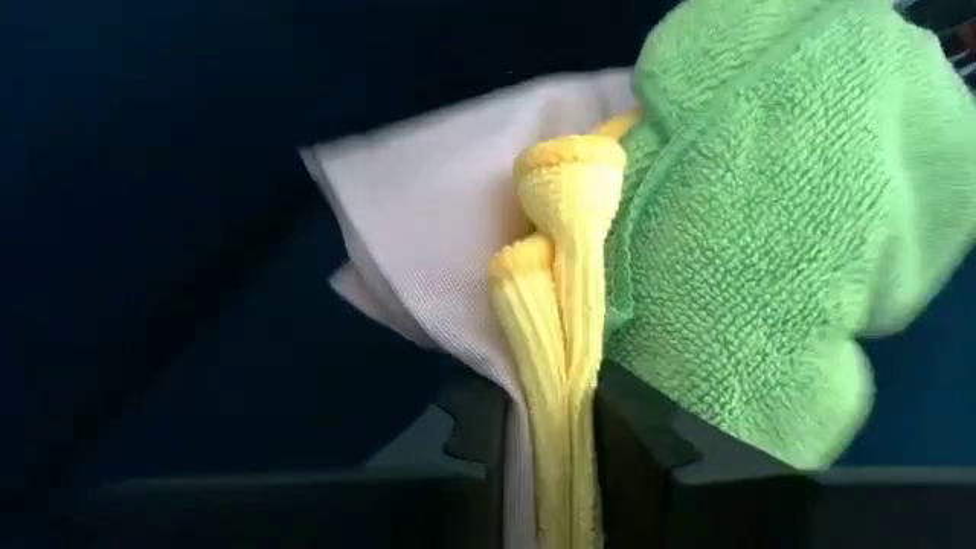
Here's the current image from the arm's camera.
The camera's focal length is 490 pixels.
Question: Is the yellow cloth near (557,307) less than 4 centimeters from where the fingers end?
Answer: yes

